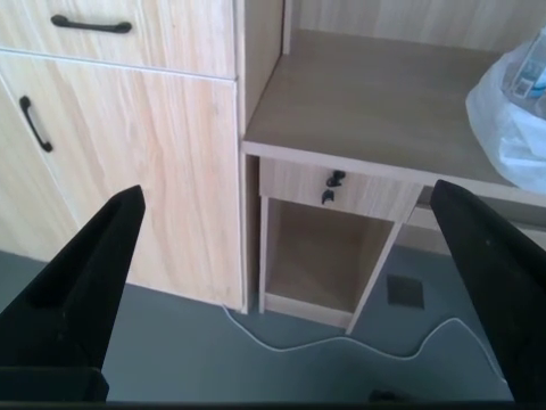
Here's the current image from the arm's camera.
Input: How far away from the viewer does the spot at (511, 141) sit?
Output: 0.521 metres
Input: What's the camera depth reading for the spot at (91, 66)?
Output: 0.533 metres
Input: At what distance from the camera does the desk at (342, 108) appear?
Output: 0.653 metres
